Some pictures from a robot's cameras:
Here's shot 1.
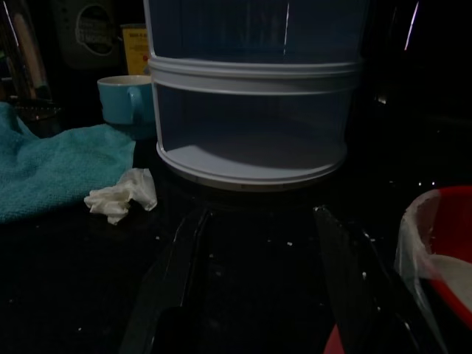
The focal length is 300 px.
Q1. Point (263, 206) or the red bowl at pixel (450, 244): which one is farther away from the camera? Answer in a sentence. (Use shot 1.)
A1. Between point (263, 206) and the red bowl at pixel (450, 244), the more distant from the lens is point (263, 206).

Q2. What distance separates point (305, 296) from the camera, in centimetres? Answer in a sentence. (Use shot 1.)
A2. The camera depth at point (305, 296) is 18.2 centimeters.

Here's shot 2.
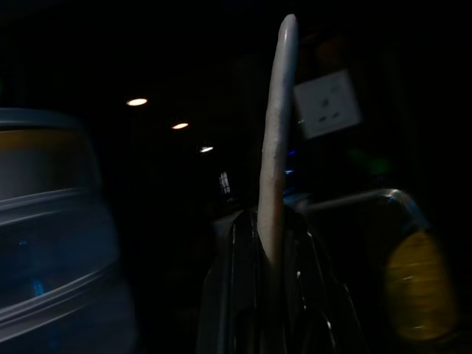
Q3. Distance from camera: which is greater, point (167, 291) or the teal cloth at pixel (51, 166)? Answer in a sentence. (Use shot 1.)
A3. Comparing the teal cloth at pixel (51, 166) and point (167, 291), the more distant object is the teal cloth at pixel (51, 166).

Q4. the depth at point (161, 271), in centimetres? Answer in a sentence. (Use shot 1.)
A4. In camera coordinates, point (161, 271) has a depth of 7.1 centimeters.

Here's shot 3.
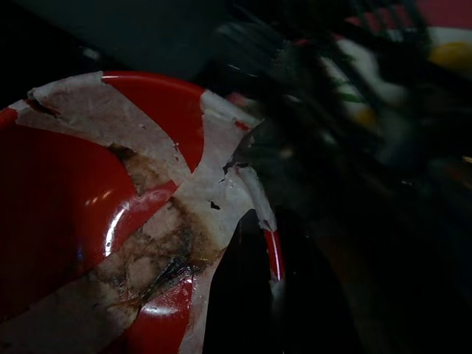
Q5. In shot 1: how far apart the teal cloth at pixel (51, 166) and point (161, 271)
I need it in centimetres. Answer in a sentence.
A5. The distance from the teal cloth at pixel (51, 166) to point (161, 271) is 27.2 centimeters.

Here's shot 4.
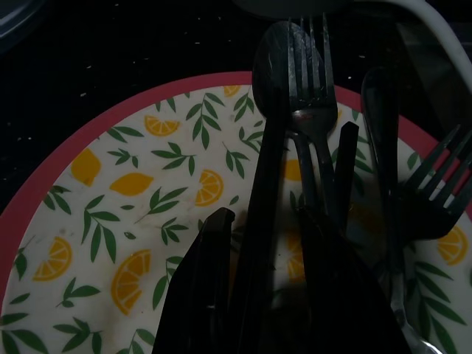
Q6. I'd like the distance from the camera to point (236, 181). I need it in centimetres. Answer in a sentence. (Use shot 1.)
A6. The camera depth at point (236, 181) is 29.0 centimeters.

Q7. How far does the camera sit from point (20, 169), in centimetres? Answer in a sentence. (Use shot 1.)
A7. The estimated depth of point (20, 169) from the camera is 27.8 centimeters.

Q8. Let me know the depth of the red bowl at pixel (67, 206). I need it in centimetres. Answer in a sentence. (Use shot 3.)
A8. The red bowl at pixel (67, 206) is at a depth of 12.8 centimeters.

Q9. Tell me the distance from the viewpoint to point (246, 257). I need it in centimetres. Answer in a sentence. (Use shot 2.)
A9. The camera depth at point (246, 257) is 7.3 centimeters.

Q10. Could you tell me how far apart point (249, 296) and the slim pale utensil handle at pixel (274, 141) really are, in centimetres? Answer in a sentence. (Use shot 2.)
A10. The actual distance between point (249, 296) and the slim pale utensil handle at pixel (274, 141) is close to 4.1 centimeters.

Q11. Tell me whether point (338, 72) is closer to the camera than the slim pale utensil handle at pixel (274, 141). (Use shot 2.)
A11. no

